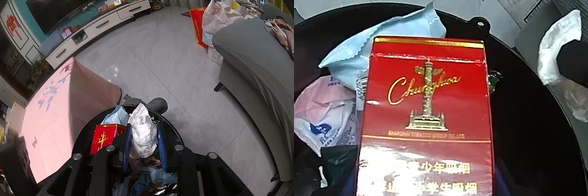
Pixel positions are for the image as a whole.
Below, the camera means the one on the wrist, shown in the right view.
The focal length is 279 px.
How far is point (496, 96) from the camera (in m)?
0.215
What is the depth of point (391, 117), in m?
0.113
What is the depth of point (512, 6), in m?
0.856
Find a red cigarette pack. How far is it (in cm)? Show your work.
Position in the image: (425, 134)
Endpoints: (360, 127), (492, 140)
Size in the image = √((492 − 360)² + (140 − 127)²) = 133 px
Actual size ≈ 5.4 cm
Depth = focal length × actual size / size in the image = 279 × 5.4 / 133 = 11.3 cm
